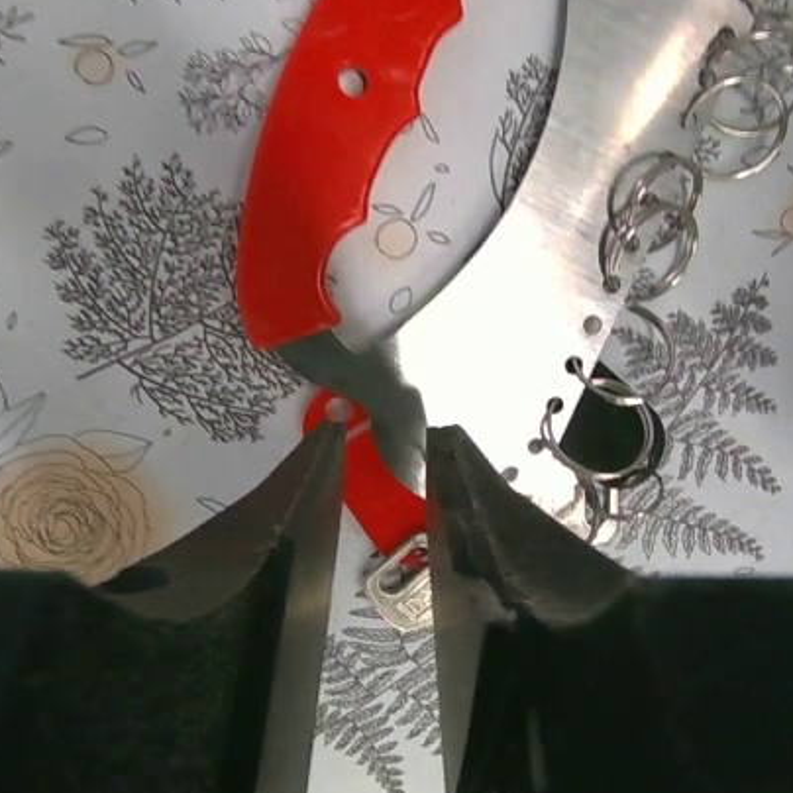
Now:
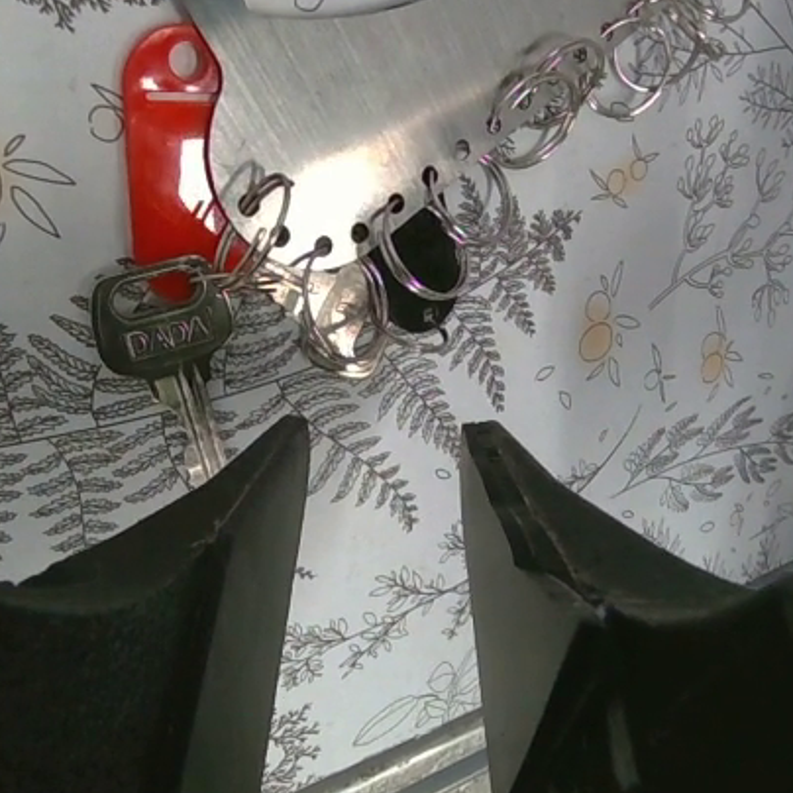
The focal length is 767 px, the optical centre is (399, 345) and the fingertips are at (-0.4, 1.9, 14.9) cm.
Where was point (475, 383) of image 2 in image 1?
[734, 482]
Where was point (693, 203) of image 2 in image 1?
out of view
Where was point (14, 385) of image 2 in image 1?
[351, 664]
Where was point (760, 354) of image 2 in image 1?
out of view
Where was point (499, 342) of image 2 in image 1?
[739, 436]
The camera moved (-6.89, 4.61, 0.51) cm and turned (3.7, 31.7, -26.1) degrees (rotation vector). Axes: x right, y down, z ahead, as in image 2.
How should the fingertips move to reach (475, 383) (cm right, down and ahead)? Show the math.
In image 1: (734, 482)
Lens distortion: small
Corrected for the turn = (734, 482) rotated by (-3.7, -31.7, 26.1) degrees = (204, 559)
Disparity in x = 204 - 475 = -271 px
Pixels from centre = 204 - 399 = -195 px
Depth = (focal length * move right - pixels from centre * move ahead) / disparity = (767 * (-6.89) - (-195) * 0.51) / (-271) = (-5284.63 - (-99.45)) / (-271) = -5185.18 / (-271) = 19.1 cm
Right of the camera = (x - centre x) * depth / focal length = (475 - 399) * 19.1 / 767 = 1.9 cm
Down from the camera = (y - centre y) * depth / focal length = (383 - 345) * 19.1 / 767 = 0.9 cm
From the fingertips = (right, down, depth) - fingertips = (1.9, 0.9, 19.1) - (-0.4, 1.9, 14.9) = (2.3, -1.0, 4.2) cm
Is that point where the fingertips would close? no
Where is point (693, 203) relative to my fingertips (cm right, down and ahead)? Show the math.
In image 1: out of view, so can't triangulate
Depth by eye ≈ 22.1 cm
Right of the camera = (x - centre x) * depth / focal length = (693 - 399) * 22.1 / 767 = 8.5 cm
Down from the camera = (y - centre y) * depth / focal length = (203 - 345) * 22.1 / 767 = -4.1 cm
From the fingertips = (right, down, depth) - fingertips = (8.5, -4.1, 22.1) - (-0.4, 1.9, 14.9) = (8.9, -6.0, 7.2) cm
Is that point where the fingertips would close? no
